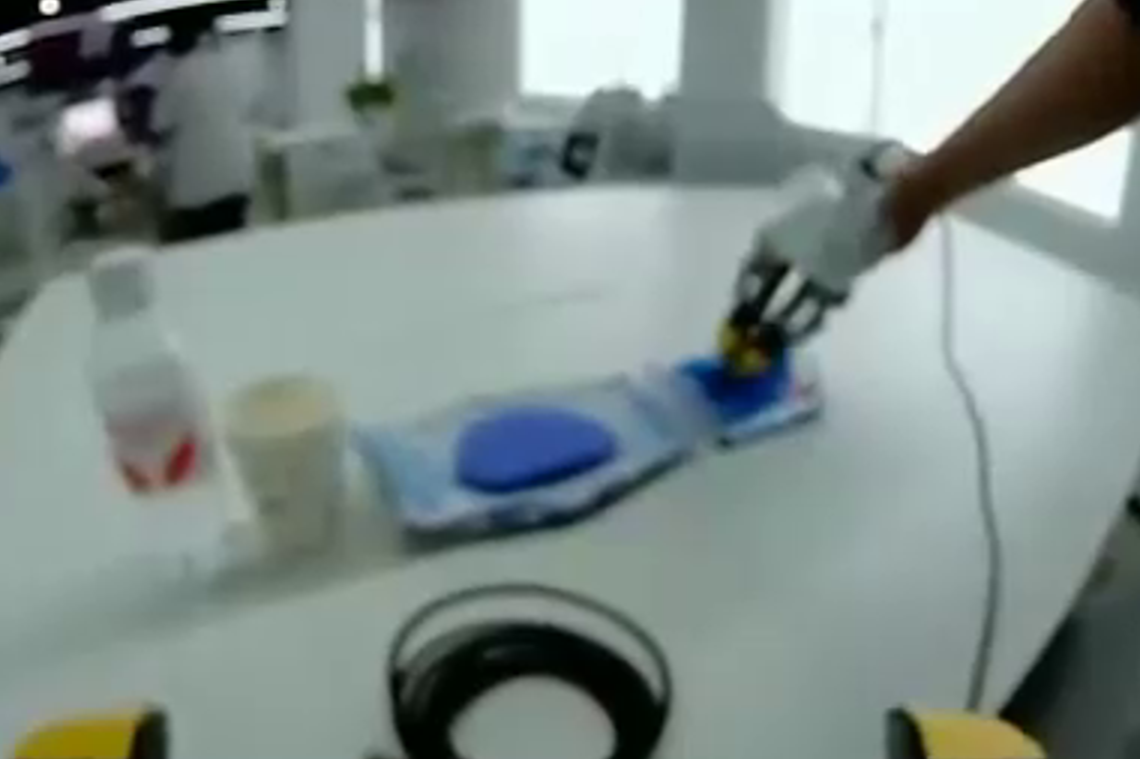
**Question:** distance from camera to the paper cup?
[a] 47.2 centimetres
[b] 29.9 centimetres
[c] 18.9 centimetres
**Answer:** b

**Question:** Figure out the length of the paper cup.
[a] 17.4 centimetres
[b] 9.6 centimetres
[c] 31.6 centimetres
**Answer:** b

